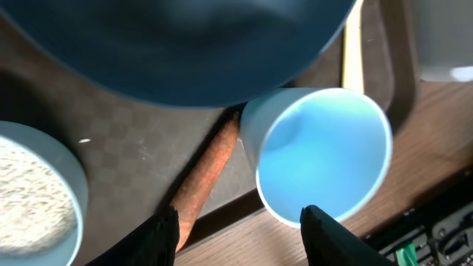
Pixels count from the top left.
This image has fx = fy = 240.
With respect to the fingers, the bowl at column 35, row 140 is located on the left.
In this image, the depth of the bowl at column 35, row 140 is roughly fourteen centimetres.
